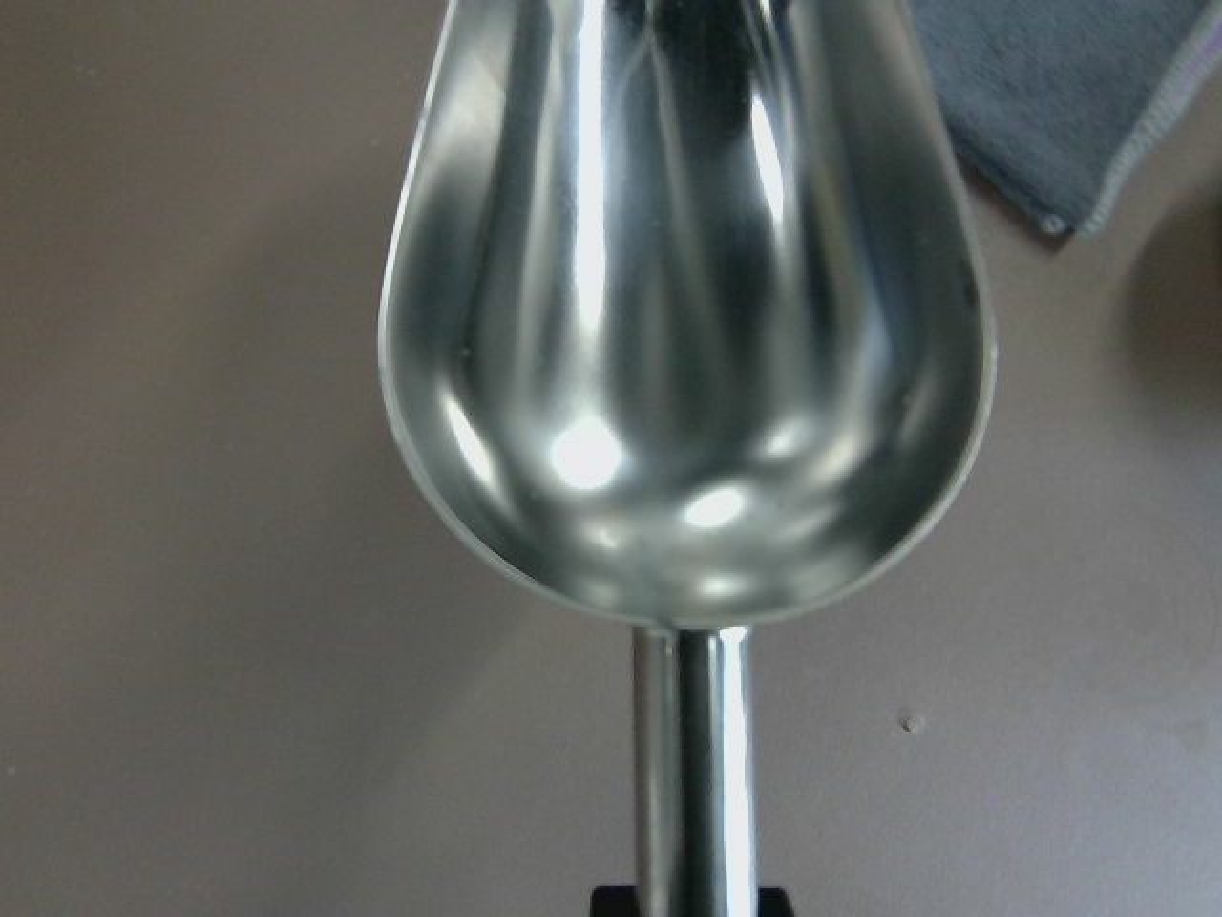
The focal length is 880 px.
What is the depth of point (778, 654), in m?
0.260
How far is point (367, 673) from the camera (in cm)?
24.0
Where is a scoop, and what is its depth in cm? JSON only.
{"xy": [684, 329], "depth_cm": 13.7}
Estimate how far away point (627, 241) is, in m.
0.139
